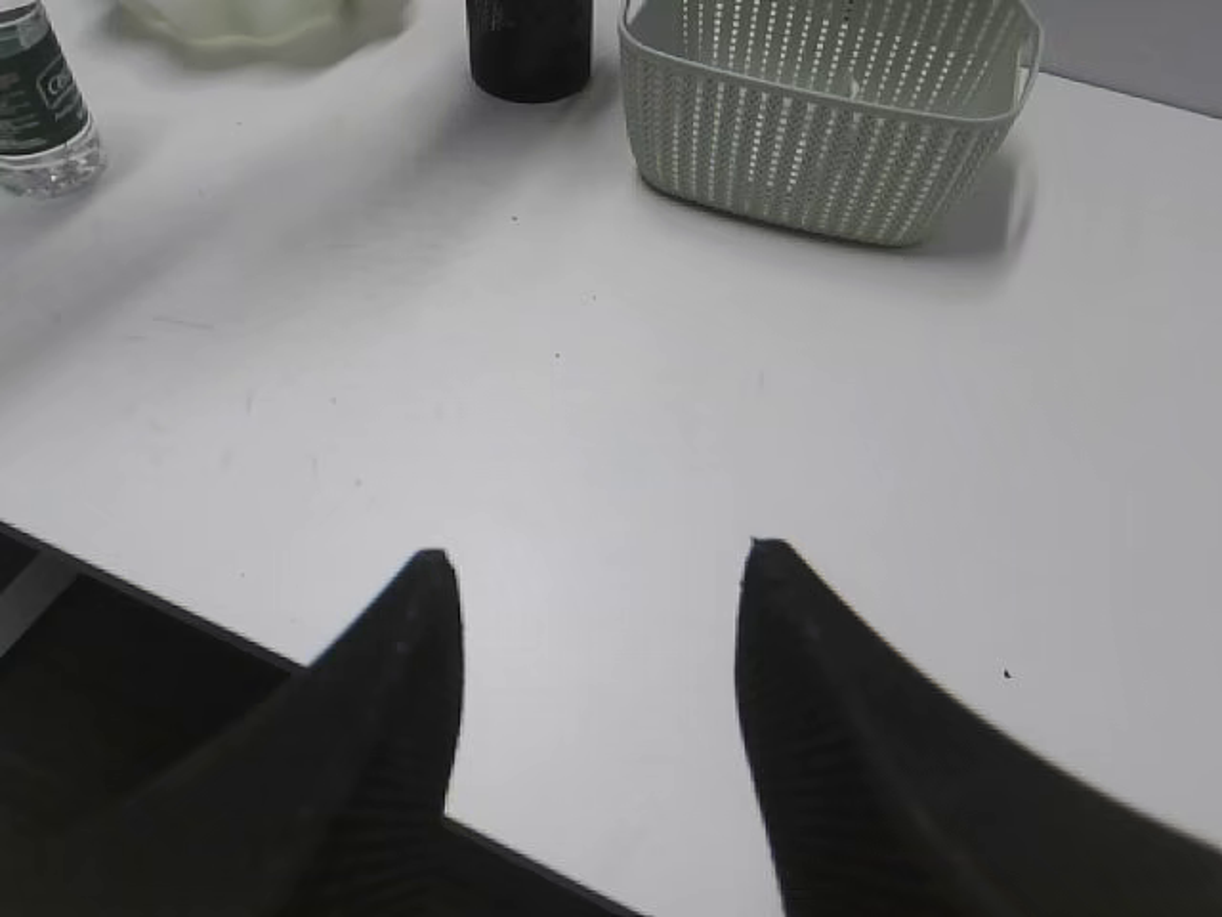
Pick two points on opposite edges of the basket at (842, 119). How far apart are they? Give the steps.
Actual size ≈ 19.1 cm
Edge pixels: (627, 123), (1011, 123)
Size in the image = 1011 - 627 = 384 px
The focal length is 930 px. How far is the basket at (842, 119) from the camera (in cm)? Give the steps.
Depth = focal length · actual size / size in the image = 930 · 19.1 / 384 = 46.3 cm
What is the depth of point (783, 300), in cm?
48.5
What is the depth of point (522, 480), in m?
0.406
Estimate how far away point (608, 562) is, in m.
0.382
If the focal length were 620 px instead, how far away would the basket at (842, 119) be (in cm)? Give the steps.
Depth = focal length · actual size / size in the image = 620 · 19.1 / 384 = 30.8 cm
